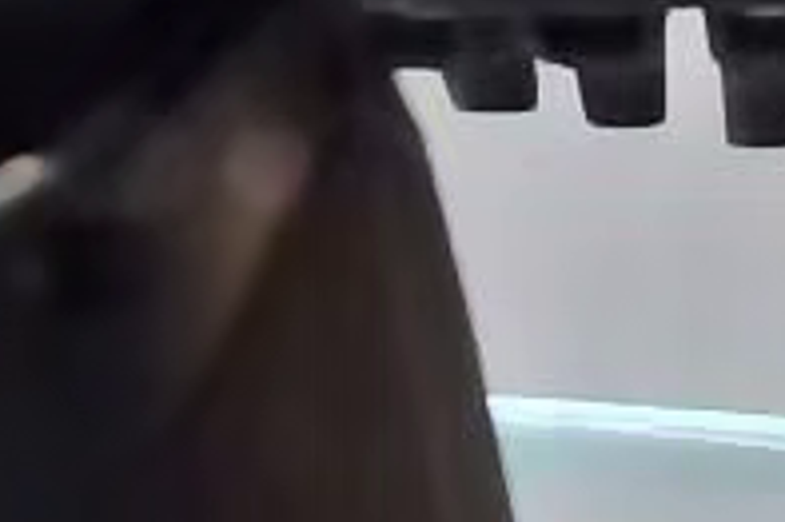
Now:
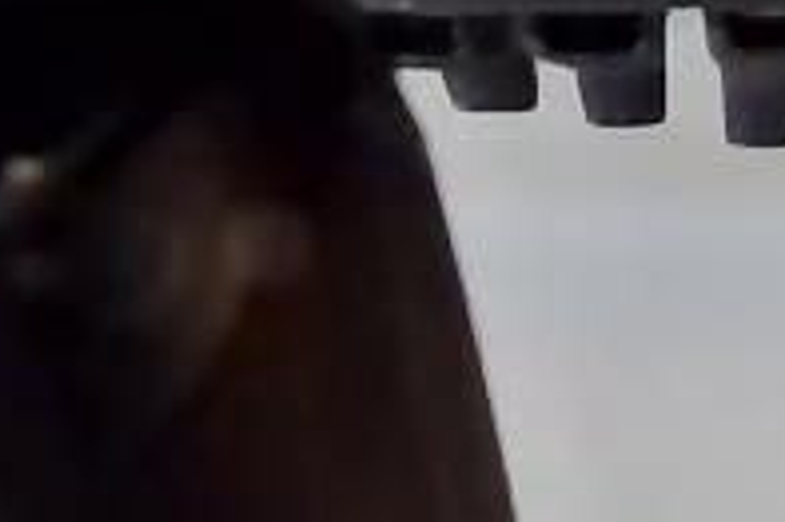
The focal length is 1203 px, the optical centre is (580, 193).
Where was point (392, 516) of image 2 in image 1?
on the gripper
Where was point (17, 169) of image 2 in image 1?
on the gripper
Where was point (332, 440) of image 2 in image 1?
on the gripper
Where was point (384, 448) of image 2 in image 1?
on the gripper
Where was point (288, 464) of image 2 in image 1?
on the gripper
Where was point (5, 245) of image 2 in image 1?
on the gripper
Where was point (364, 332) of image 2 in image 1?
on the gripper
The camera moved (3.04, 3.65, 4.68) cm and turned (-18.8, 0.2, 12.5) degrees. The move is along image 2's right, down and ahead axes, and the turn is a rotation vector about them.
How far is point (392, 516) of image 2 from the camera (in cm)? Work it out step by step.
Same point in image 1: it moves with the camera, so can't triangulate
Depth ≈ 6.1 cm
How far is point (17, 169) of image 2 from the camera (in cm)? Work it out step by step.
Same point in image 1: it moves with the camera, so can't triangulate
Depth ≈ 4.8 cm
